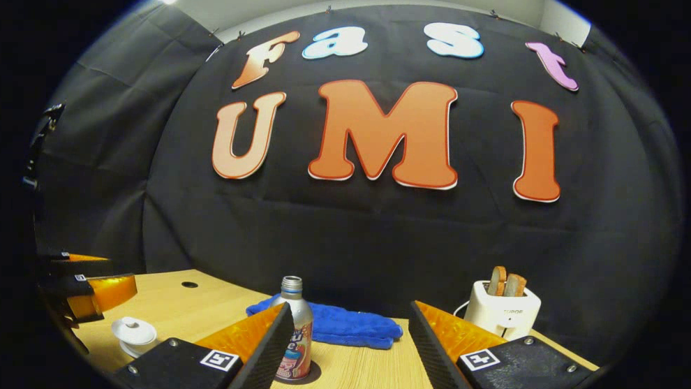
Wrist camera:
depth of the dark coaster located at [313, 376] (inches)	8.9
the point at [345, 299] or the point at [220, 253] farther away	point at [220, 253]
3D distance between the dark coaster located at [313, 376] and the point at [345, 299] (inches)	10.5
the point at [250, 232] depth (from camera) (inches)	22.1
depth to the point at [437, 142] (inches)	17.8
